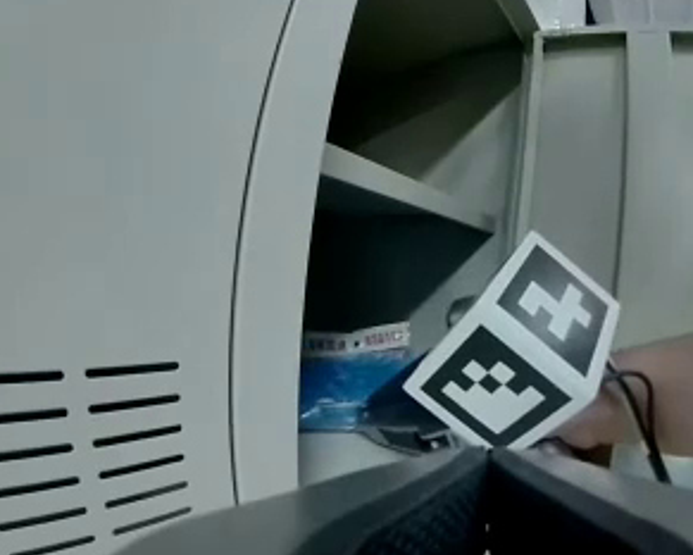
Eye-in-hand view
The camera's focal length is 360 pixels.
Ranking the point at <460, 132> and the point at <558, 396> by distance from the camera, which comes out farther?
the point at <460, 132>
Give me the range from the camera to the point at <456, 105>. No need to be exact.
438mm
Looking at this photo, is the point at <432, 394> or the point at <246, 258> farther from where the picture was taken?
the point at <432, 394>
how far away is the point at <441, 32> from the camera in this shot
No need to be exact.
378mm
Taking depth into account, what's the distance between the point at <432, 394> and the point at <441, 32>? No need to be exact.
419mm
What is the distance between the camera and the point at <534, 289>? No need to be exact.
141mm
